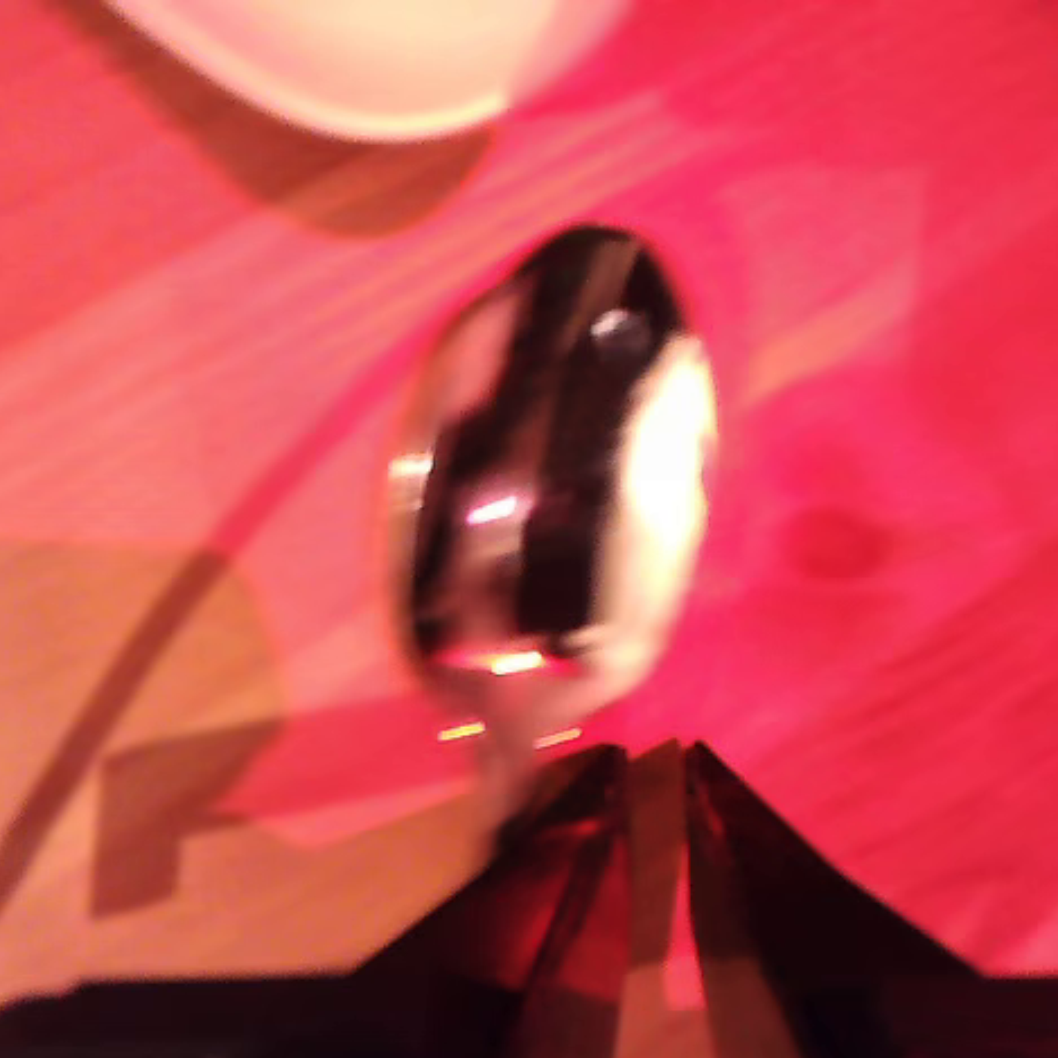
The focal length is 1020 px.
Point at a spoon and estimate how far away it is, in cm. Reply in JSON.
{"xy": [556, 441], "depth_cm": 11.6}
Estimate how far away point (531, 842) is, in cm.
10.3
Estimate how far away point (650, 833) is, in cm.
14.2
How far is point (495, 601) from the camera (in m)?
0.120
